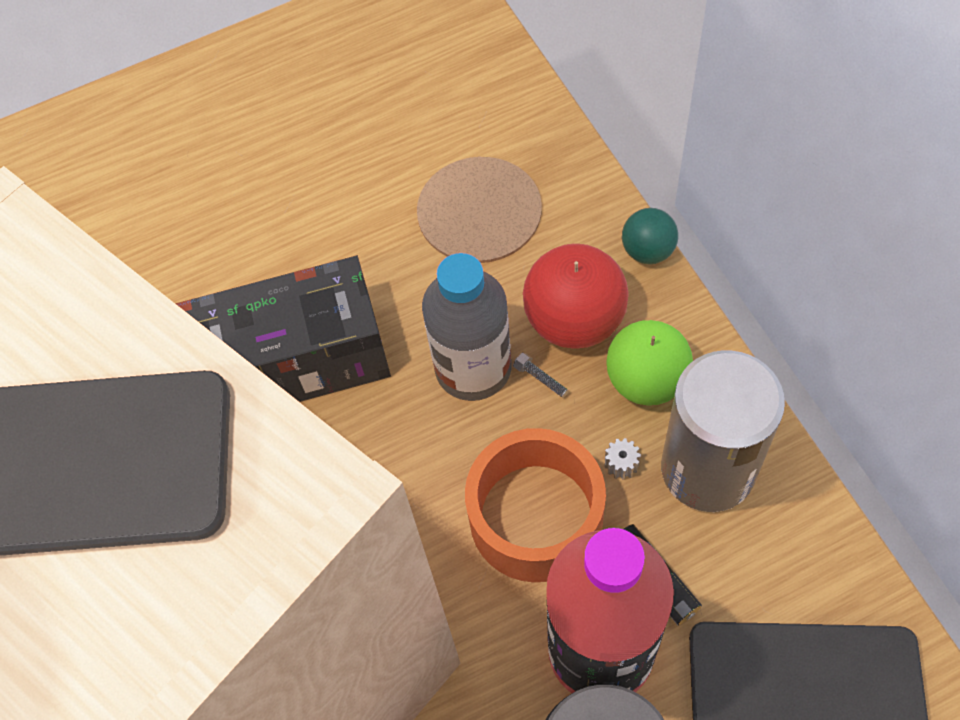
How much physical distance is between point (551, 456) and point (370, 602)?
292 mm

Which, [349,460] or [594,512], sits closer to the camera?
[349,460]

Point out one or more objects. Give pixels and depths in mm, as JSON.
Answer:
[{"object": "can", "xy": [720, 429], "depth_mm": 705}, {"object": "bolt", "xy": [539, 374], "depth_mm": 854}]

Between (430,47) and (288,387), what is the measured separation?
35.2 centimetres

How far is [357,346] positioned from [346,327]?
16mm

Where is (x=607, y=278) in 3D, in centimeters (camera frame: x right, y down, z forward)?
(9.0, -5.7, 82.3)

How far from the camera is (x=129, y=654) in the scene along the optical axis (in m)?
0.45

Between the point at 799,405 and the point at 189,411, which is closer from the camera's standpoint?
the point at 189,411

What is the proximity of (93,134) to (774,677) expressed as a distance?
69.4 centimetres

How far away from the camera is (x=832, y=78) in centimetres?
117.9

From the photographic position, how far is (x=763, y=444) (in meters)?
0.71

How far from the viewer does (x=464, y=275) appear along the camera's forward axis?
752 millimetres

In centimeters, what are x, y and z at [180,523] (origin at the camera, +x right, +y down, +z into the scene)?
(-12.0, 6.5, 46.9)

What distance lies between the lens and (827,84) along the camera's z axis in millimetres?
1193

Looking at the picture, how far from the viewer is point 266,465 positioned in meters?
0.49

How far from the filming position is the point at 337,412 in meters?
0.86

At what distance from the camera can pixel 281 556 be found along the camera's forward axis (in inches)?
18.46

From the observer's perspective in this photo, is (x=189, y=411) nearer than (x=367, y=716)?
Yes
